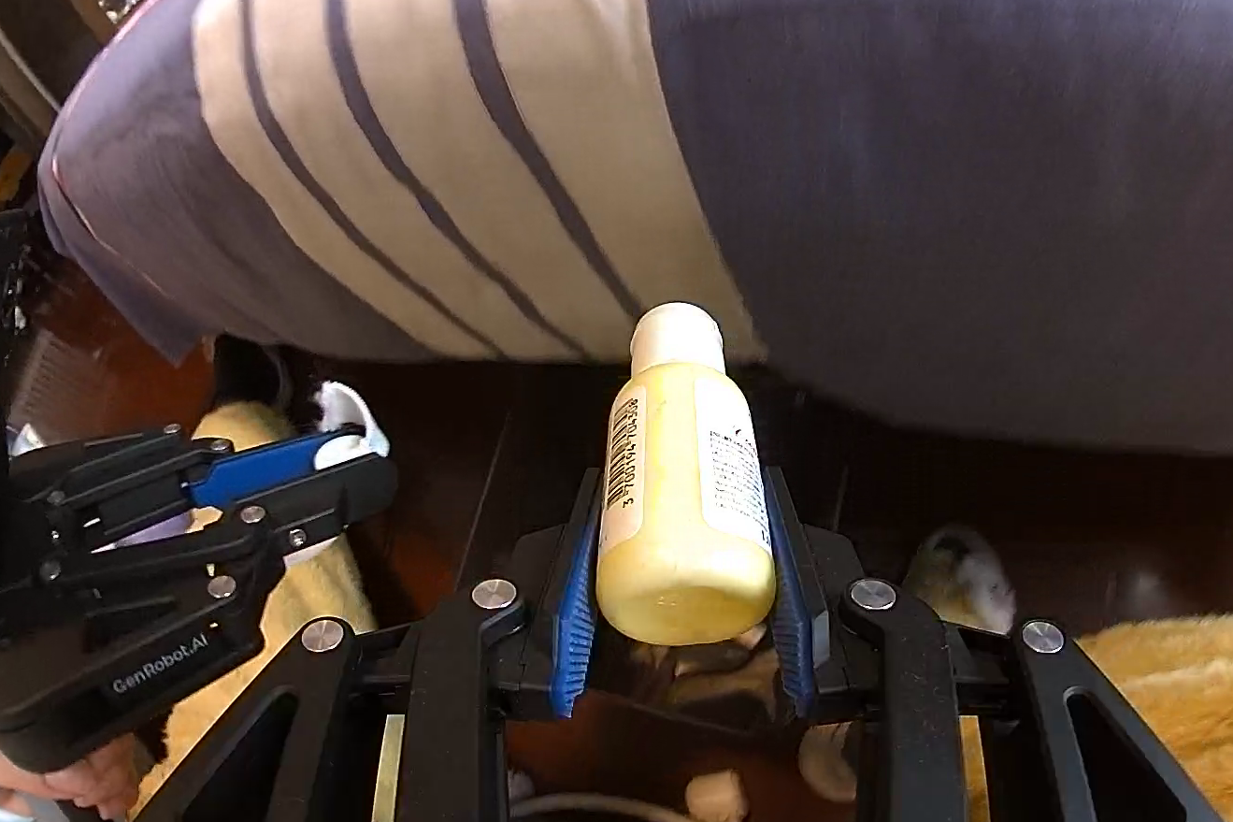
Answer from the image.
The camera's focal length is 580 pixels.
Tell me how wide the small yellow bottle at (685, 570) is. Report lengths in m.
0.028m

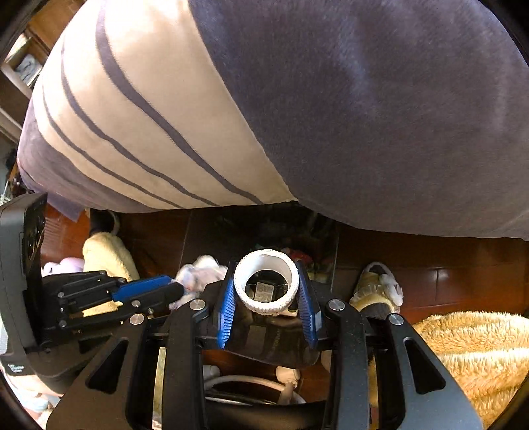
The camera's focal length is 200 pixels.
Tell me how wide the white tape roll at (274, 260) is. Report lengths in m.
0.032m

